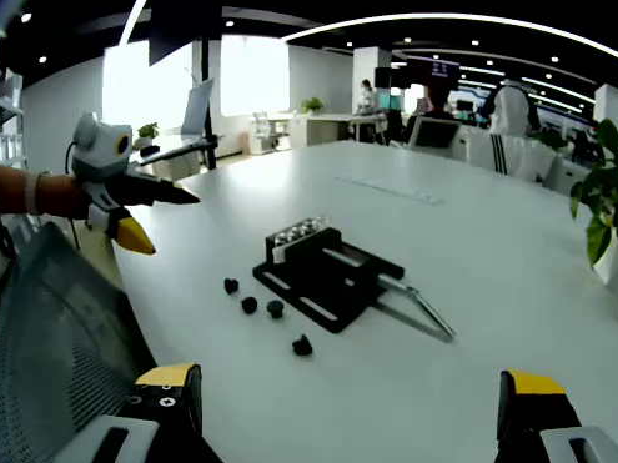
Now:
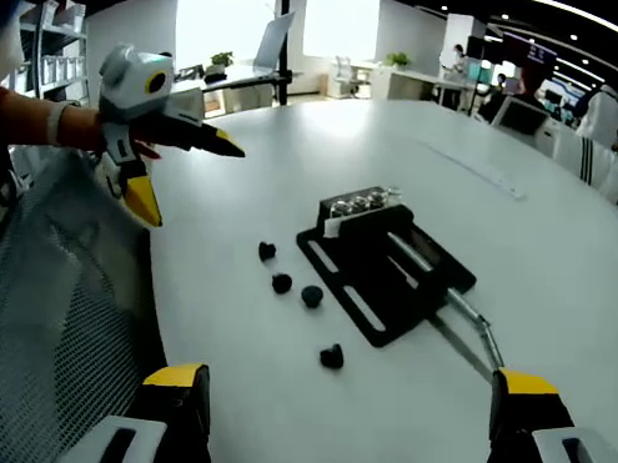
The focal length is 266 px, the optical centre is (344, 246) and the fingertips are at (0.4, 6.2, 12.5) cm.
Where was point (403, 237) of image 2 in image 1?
[336, 250]
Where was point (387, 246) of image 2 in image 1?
[325, 259]
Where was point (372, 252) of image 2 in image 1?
[314, 267]
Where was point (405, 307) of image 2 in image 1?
[349, 301]
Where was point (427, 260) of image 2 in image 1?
[359, 261]
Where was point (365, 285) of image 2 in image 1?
[314, 292]
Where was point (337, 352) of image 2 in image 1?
[305, 341]
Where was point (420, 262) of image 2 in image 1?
[353, 264]
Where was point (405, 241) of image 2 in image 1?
[338, 252]
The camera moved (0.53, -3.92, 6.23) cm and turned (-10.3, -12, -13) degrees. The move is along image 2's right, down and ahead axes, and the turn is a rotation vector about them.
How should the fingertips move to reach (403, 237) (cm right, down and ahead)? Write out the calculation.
In image 1: (336, 250)
Lens distortion: small
Corrected for the turn = (336, 250) rotated by (10.3, 12, 13) degrees = (397, 206)
Disparity in y = 206 - 237 = -31 px
Pixels from centre = 206 - 246 = -40 px
Depth = (focal length × move down - pixels from centre × move ahead) / disparity = (266 × (-3.92) - (-40) × 6.23) / (-31) = (-1042.72 - (-249.2)) / (-31) = -793.52 / (-31) = 25.6 cm
Right of the camera = (x - centre x) × depth / focal length = (403 - 344) × 25.6 / 266 = 5.7 cm
Down from the camera = (y - centre y) × depth / focal length = (237 - 246) × 25.6 / 266 = -0.9 cm
Offset = (right, down, depth) - fingertips = (5.7, -0.9, 25.6) - (0.4, 6.2, 12.5) = (5.3, -7.1, 13.1) cm
Would closing now pinch that exact spot? no
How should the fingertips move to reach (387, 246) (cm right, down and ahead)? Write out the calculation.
In image 1: (325, 259)
Lens distortion: small
Corrected for the turn = (325, 259) rotated by (10.3, 12, 13) degrees = (384, 213)
Disparity in y = 213 - 246 = -33 px
Pixels from centre = 213 - 246 = -33 px
Depth = (focal length × move down - pixels from centre × move ahead) / disparity = (266 × (-3.92) - (-33) × 6.23) / (-33) = (-1042.72 - (-205.59)) / (-33) = -837.13 / (-33) = 25.4 cm
Right of the camera = (x - centre x) × depth / focal length = (387 - 344) × 25.4 / 266 = 4.1 cm
Down from the camera = (y - centre y) × depth / focal length = (246 - 246) × 25.4 / 266 = 0.0 cm
Offset = (right, down, depth) - fingertips = (4.1, 0.0, 25.4) - (0.4, 6.2, 12.5) = (3.7, -6.2, 12.9) cm
Would closing now pinch that exact spot? no
